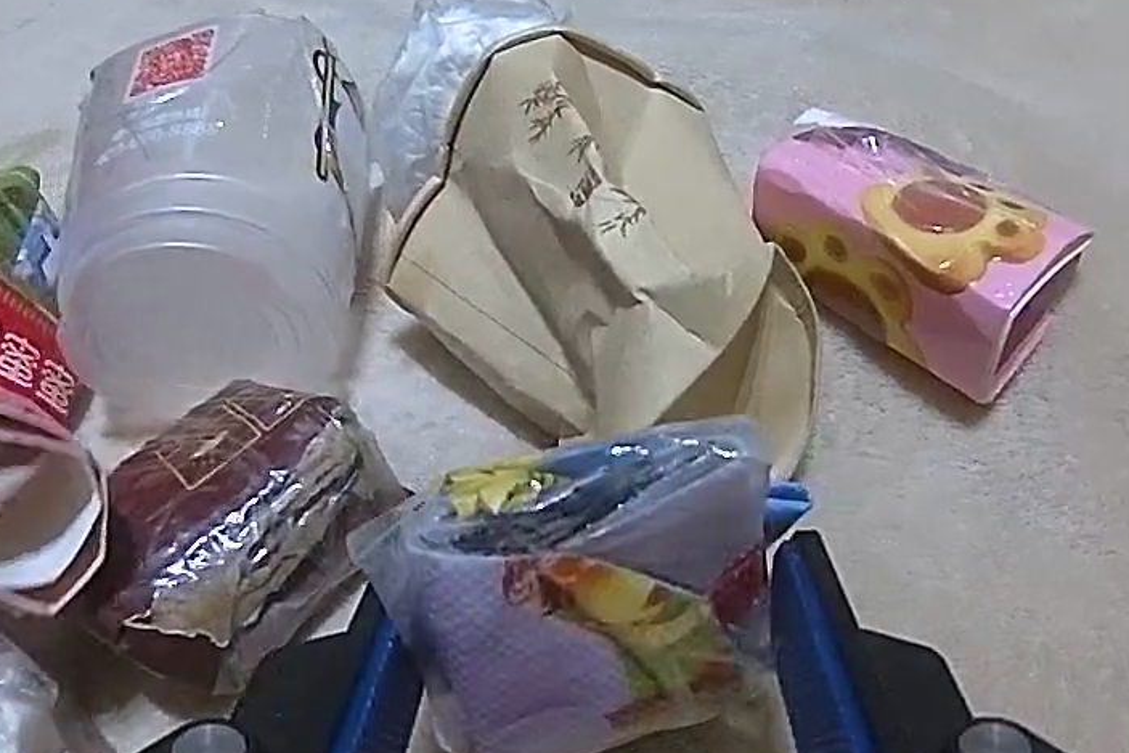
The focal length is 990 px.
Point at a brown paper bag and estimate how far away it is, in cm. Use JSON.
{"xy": [583, 248], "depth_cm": 15.8}
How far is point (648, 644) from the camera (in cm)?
10.7
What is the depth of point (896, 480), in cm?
16.8
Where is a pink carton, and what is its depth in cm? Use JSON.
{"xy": [904, 240], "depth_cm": 17.2}
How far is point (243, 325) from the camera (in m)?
0.182
